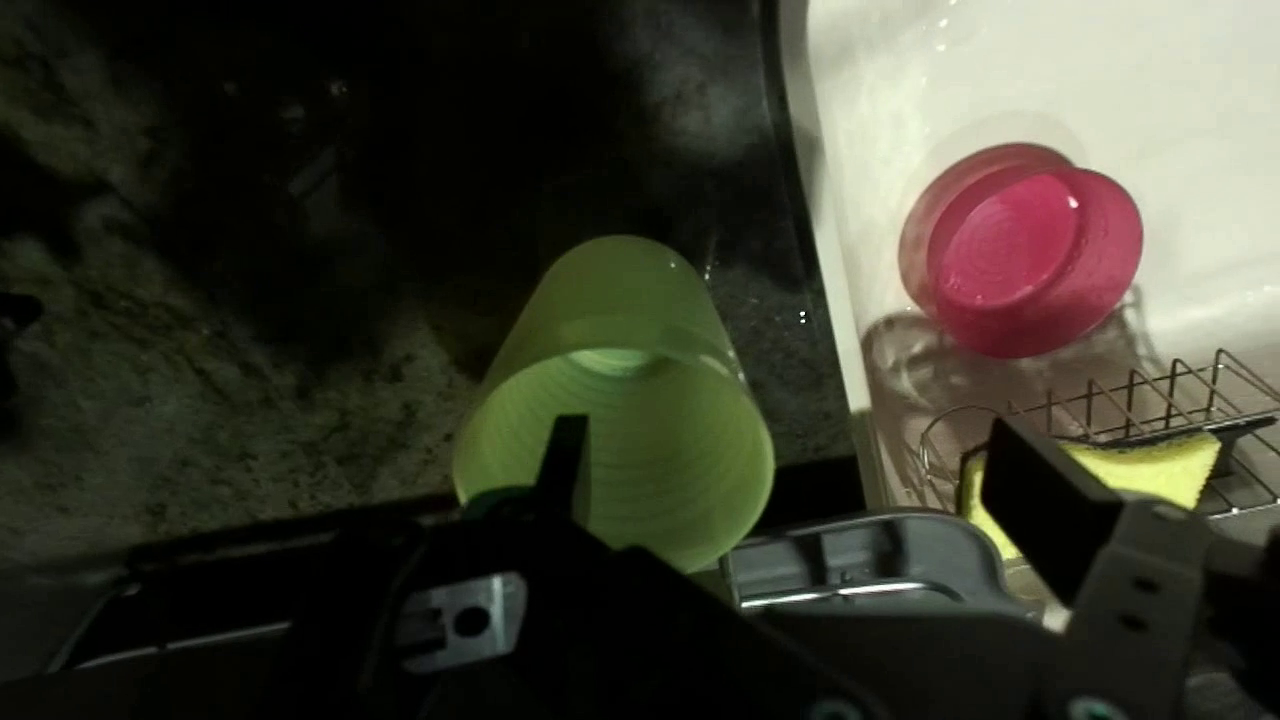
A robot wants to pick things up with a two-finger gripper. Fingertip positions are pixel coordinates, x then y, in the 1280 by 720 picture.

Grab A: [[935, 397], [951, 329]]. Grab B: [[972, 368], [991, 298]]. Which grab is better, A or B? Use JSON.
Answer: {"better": "B", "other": "finger_hits_object"}

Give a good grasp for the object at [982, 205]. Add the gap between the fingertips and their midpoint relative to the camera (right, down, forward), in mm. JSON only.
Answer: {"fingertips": [[1025, 208], [1142, 195]], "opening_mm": 70, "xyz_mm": [259, -95, 433]}

